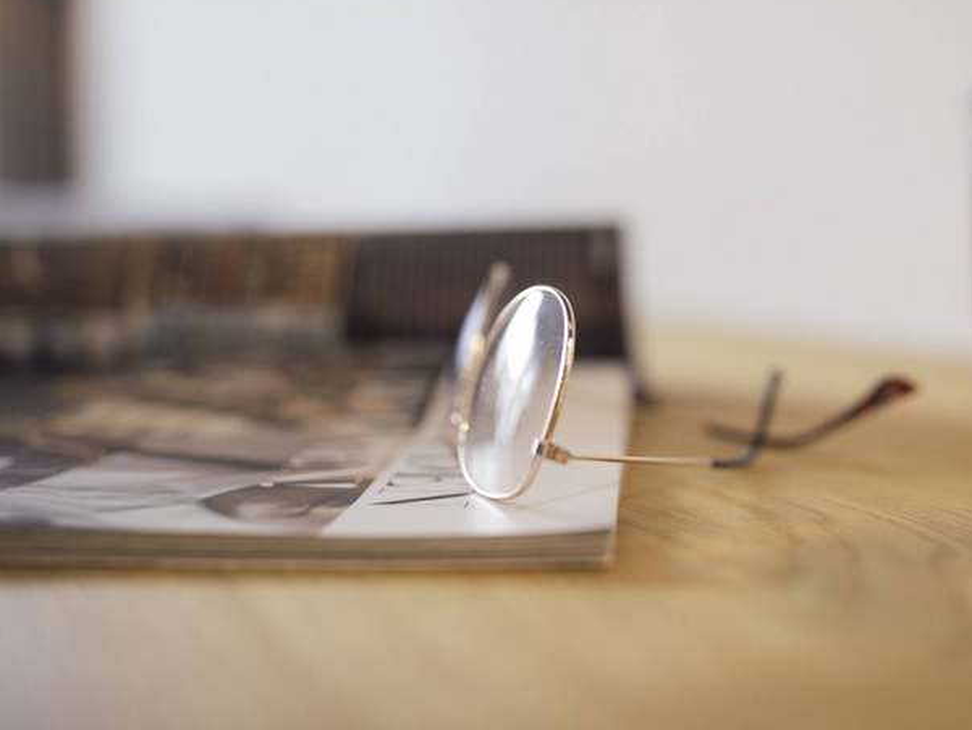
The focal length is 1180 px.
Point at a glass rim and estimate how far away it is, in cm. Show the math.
Pixel: (555, 395)
Opposite edges: (486, 496), (552, 287)
Span in pixels = sqrt((552 - 486)**2 + (496 - 287)**2) = 219 px
Actual span ~ 4.1 cm
Depth = focal length * actual span / span in pixels = 1180 * 4.1 / 219 = 22.1 cm
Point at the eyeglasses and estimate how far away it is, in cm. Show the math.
Pixel: (537, 392)
Opposite edges: (456, 379), (909, 392)
Span in pixels = sqrt((909 - 456)**2 + (392 - 379)**2) = 453 px
Actual span ~ 9.0 cm
Depth = focal length * actual span / span in pixels = 1180 * 9.0 / 453 = 23.4 cm
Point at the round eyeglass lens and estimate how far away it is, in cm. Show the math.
Pixel: (516, 392)
Opposite edges: (486, 494), (547, 287)
Span in pixels = sqrt((547 - 486)**2 + (494 - 287)**2) = 216 px
Actual span ~ 4.2 cm
Depth = focal length * actual span / span in pixels = 1180 * 4.2 / 216 = 22.9 cm
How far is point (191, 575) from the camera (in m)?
0.192
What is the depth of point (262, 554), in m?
0.194
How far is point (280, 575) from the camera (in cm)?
19.1
